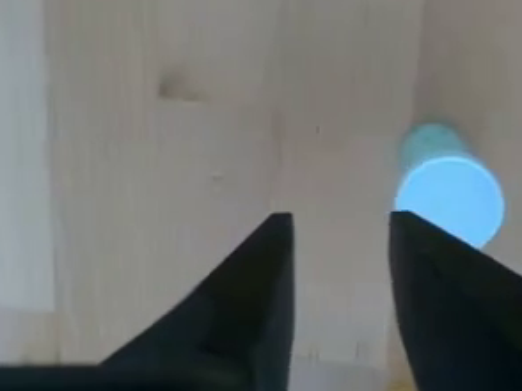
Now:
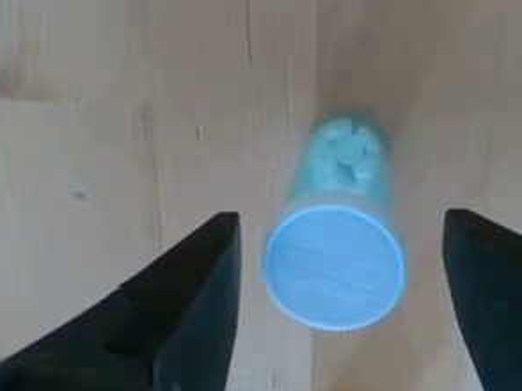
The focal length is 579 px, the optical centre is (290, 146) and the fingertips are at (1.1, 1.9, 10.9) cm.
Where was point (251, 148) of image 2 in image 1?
[357, 145]
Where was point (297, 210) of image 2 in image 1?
[417, 168]
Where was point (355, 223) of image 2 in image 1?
[472, 172]
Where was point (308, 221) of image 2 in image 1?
[430, 172]
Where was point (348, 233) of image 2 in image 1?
[463, 181]
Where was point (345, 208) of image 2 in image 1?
[461, 163]
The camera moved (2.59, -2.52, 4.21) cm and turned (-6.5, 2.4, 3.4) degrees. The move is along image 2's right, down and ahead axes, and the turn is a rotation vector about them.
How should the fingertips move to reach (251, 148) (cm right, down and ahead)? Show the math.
In image 1: (357, 145)
Lens distortion: small
Without the rotation = (357, 145) rotated by (6.5, -2.4, -3.4) degrees = (331, 76)
Parallax in x = 331 − 251 = 80 px
Pixels from centre = 331 − 290 = 41 px
Depth = (focal length × move right − pixels from centre × move ahead) ÷ parallax = (579 × 2.59 − 41 × 4.21) ÷ 80 = (1499.61 − 172.61) ÷ 80 = 1327 ÷ 80 = 16.6 cm
Right of the camera = (x − centre x) × depth ÷ focal length = (251 − 290) × 16.6 ÷ 579 = -1.1 cm
Down from the camera = (y − centre y) × depth ÷ focal length = (148 − 146) × 16.6 ÷ 579 = 0.1 cm
From the fingertips = (right, down, depth) − fingertips = (-1.1, 0.1, 16.6) − (1.1, 1.9, 10.9) = (-2.2, -1.8, 5.7) cm
Between the fingers? no
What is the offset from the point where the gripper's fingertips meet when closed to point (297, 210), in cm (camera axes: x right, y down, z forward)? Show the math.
In image 1: (417, 168)
Lens distortion: small
Without the rotation = (417, 168) rotated by (6.5, -2.4, -3.4) degrees = (391, 96)
Parallax in y = 96 − 210 = -114 px
Pixels from centre = 96 − 146 = -50 px
Depth = (focal length × move down − pixels from centre × move ahead) ÷ parallax = (579 × (-2.52) − (-50) × 4.21) ÷ (-114) = (-1459.08 − (-210.5)) ÷ (-114) = -1248.58 ÷ (-114) = 11.0 cm
Right of the camera = (x − centre x) × depth ÷ focal length = (297 − 290) × 11.0 ÷ 579 = 0.1 cm
Down from the camera = (y − centre y) × depth ÷ focal length = (210 − 146) × 11.0 ÷ 579 = 1.2 cm
From the fingertips = (right, down, depth) − fingertips = (0.1, 1.2, 11.0) − (1.1, 1.9, 10.9) = (-1.0, -0.7, 0.1) cm
Between the fingers? yes
